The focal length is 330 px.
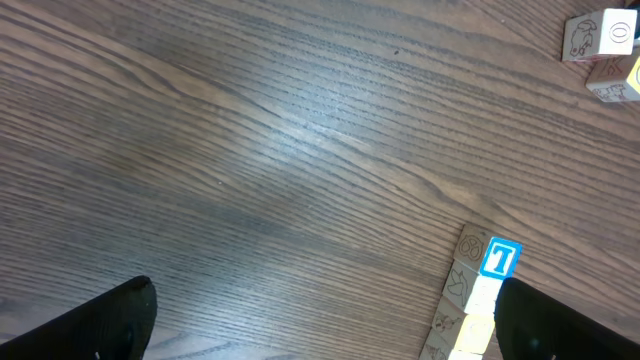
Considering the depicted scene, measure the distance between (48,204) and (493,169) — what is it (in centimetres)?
30.4

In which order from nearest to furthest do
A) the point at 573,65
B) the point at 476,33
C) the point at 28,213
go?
the point at 28,213 < the point at 476,33 < the point at 573,65

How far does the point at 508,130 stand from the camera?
0.836 feet

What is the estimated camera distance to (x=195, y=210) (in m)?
0.21

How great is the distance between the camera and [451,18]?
0.23 m

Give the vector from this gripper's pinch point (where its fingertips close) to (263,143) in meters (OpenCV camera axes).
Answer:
(-0.036, -0.058, 0.114)

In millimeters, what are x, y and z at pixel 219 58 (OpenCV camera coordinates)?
(-61, -74, 195)

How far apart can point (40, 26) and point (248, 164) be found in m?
0.13

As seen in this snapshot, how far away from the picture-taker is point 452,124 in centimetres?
24.2

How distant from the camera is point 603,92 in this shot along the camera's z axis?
0.26m

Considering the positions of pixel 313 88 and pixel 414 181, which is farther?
pixel 414 181

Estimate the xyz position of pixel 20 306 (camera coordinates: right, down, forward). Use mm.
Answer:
(-178, 74, 190)

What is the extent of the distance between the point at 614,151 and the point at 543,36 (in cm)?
13.0

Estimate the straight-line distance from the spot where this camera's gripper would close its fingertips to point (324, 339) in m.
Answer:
0.17

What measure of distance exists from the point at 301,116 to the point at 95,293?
0.17 m

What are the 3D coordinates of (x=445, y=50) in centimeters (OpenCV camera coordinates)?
(8.9, -9.3, 23.0)

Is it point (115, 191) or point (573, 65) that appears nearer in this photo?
point (115, 191)

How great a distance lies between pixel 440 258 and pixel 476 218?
0.04m

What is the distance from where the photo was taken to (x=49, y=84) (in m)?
0.18

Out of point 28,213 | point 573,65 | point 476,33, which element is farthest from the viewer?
point 573,65

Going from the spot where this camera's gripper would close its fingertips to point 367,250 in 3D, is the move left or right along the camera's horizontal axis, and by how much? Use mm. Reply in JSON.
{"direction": "right", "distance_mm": 36}

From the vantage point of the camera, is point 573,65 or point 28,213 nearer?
point 28,213

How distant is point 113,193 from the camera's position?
7.59 inches

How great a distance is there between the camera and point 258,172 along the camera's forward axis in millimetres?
212

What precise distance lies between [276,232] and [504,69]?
8.24 inches

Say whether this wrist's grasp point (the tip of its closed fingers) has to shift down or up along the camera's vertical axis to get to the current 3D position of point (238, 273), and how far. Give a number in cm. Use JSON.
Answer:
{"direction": "down", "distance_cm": 2.9}

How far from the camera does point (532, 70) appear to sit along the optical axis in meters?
0.25
